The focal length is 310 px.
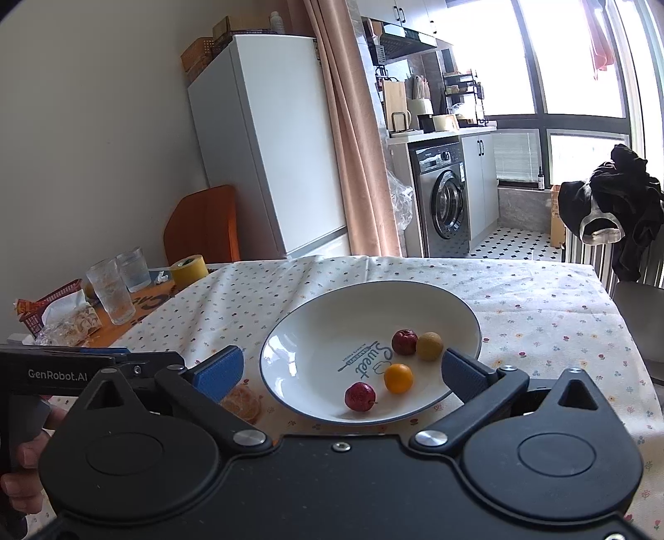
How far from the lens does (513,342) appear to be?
0.273m

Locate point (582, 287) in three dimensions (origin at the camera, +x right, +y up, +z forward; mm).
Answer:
(322, -18, 319)

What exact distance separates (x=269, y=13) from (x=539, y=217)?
250.0cm

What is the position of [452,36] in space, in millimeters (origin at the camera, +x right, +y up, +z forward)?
(973, 2063, 1973)

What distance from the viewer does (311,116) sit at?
110.7cm

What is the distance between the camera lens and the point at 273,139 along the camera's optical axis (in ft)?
3.321

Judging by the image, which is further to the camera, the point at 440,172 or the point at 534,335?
the point at 440,172

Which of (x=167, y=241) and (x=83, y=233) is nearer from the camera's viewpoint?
(x=83, y=233)

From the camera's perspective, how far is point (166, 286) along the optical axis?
2.112ft

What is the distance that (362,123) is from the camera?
1203 mm

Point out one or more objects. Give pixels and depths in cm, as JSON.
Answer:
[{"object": "yellow tape roll", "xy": [189, 270], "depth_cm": 59.1}, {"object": "tan fruit", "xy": [430, 346], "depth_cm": 27.1}, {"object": "small orange fruit", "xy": [398, 378], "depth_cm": 24.2}, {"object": "white plate", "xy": [323, 332], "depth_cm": 34.5}]

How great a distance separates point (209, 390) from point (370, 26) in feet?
6.052

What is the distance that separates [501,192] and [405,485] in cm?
287.9

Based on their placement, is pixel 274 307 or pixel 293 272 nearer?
pixel 274 307

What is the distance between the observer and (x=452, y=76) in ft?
7.358

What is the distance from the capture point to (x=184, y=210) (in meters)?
1.276

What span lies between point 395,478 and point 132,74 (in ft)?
5.453

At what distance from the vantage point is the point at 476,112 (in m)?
2.219
